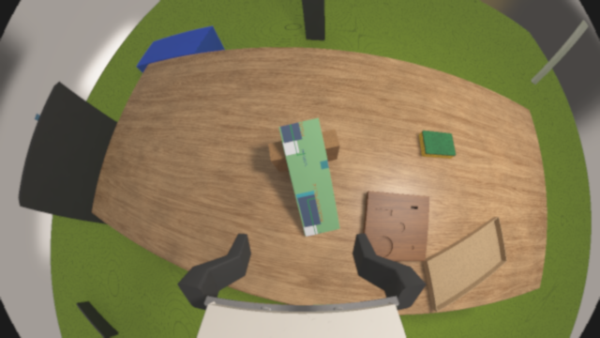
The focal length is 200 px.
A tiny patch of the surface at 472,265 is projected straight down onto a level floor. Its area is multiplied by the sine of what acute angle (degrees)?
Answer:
90
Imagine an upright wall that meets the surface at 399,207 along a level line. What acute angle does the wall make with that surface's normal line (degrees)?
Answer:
0
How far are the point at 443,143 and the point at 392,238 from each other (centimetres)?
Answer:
26.6
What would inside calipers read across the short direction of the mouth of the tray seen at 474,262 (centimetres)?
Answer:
13.3
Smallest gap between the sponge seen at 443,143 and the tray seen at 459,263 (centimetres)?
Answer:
19.8
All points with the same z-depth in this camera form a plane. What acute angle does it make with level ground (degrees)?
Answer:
17
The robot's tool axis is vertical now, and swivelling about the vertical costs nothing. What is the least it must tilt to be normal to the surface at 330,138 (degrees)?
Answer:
0
